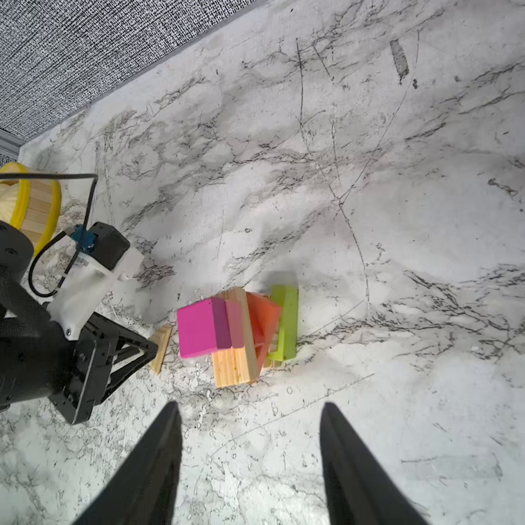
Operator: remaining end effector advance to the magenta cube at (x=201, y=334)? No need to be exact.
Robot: Still 8 cm.
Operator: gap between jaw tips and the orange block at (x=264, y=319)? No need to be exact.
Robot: That's about 13 cm.
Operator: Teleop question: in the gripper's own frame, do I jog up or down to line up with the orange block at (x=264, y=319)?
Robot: Shift down.
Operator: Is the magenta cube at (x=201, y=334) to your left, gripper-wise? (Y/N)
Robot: Y
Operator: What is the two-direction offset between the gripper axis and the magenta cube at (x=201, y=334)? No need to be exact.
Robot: It's 3 cm to the left and 4 cm down.
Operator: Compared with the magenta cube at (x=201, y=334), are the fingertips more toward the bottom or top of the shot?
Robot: The fingertips are closer to the bottom edge than the magenta cube at (x=201, y=334).
